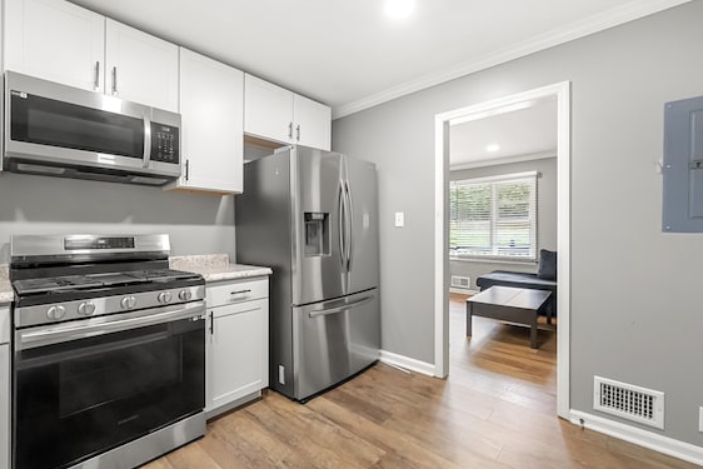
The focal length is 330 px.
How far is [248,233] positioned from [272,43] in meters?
1.40

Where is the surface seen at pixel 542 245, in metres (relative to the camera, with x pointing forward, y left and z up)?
(5.83, -3.36, -0.20)

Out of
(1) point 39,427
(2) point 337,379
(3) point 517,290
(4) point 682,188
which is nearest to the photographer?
(1) point 39,427

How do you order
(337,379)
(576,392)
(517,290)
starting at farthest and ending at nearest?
(517,290) → (337,379) → (576,392)

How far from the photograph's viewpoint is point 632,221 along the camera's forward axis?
6.29 ft

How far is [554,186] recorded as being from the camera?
5614mm

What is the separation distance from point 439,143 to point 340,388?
2130 millimetres

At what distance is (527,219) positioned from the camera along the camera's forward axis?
5.98 m

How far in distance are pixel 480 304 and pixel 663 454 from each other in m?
2.05

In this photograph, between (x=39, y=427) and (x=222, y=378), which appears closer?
(x=39, y=427)

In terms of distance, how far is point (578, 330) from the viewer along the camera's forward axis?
2.09 meters

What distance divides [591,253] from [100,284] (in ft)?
8.99

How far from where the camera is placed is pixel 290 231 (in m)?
2.36

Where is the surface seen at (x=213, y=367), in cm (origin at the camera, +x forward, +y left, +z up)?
(211, 88, -84)

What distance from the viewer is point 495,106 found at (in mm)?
2454

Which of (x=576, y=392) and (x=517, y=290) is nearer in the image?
(x=576, y=392)

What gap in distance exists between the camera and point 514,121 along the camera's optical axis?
409cm

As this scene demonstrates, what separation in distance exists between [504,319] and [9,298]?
3.88 m

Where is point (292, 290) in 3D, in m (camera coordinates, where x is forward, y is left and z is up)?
(2.37, 0.42, -0.40)

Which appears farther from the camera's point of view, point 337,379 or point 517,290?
point 517,290

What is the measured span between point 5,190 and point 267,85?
5.91ft

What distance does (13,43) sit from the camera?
5.42 ft

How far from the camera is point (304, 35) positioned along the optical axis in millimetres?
2196
